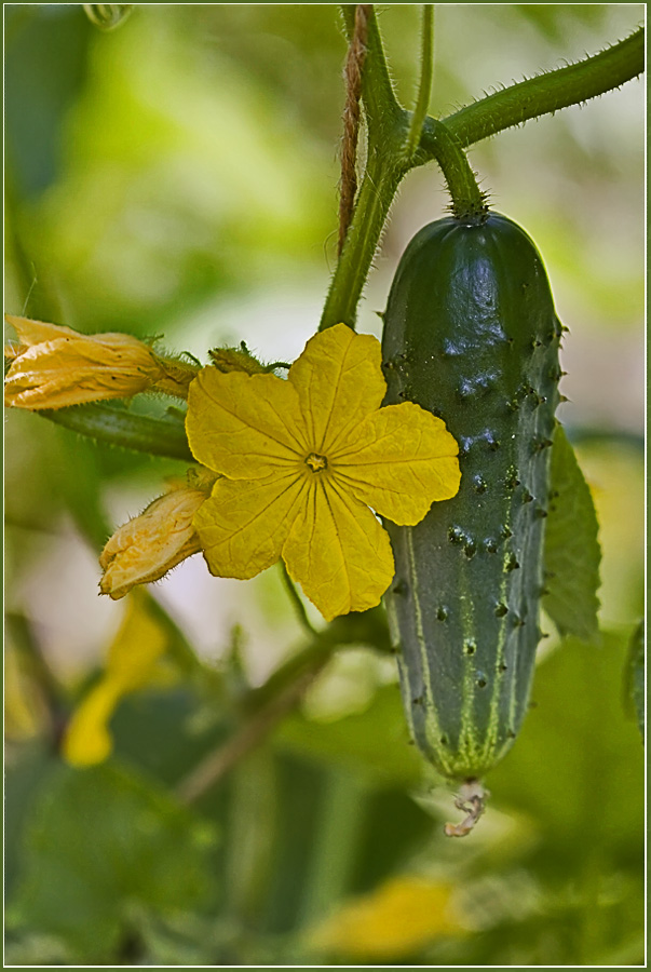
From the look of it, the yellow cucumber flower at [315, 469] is 28 centimeters from the camera.
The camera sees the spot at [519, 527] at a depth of 30 centimeters.
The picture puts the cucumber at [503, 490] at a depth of 29 centimeters.
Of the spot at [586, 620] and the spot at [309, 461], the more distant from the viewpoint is the spot at [586, 620].
